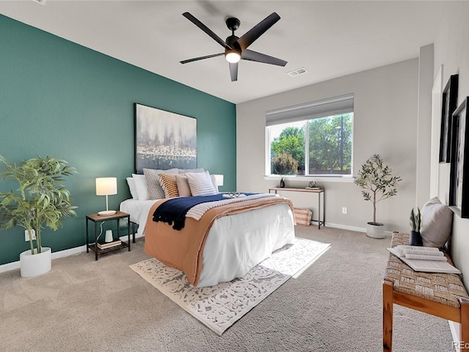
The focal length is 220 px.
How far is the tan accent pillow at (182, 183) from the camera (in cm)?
339.3
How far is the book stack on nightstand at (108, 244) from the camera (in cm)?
285.7
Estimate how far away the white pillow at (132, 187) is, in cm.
340.8
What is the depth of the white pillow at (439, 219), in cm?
156.8
